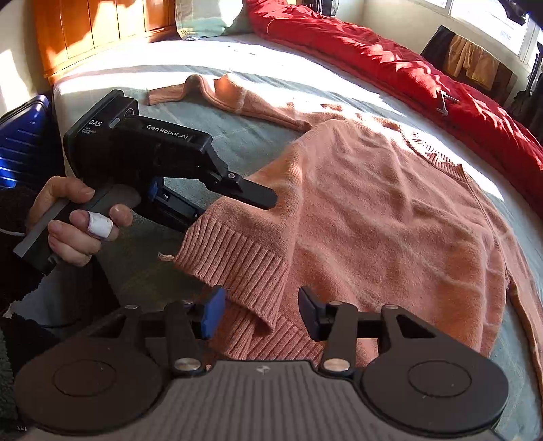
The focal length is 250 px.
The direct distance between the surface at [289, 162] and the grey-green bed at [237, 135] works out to 5.8 inches.
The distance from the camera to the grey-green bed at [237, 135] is 15.1 inches.
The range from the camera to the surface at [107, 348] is 2.2 inches.
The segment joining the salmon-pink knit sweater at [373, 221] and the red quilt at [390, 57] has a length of 29.8 inches.
